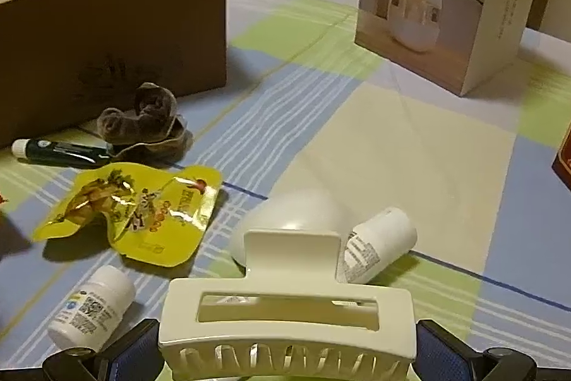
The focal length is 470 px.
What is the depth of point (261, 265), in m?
0.144
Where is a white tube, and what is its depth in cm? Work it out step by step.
Location: (379, 242)
Edges: (356, 225), (387, 266)
Apparent size = sqrt((387 - 356)**2 + (266 - 225)**2) = 51 px
True size ~ 2.8 cm
Depth = focal length * true size / apparent size = 470 * 2.8 / 51 = 25.8 cm
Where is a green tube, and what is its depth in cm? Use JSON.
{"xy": [63, 151], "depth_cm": 31.9}
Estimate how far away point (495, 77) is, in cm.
44.6
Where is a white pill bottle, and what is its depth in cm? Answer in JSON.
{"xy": [95, 305], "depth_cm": 21.4}
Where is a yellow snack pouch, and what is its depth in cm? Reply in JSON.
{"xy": [139, 213], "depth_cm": 27.6}
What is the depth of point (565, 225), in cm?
29.9
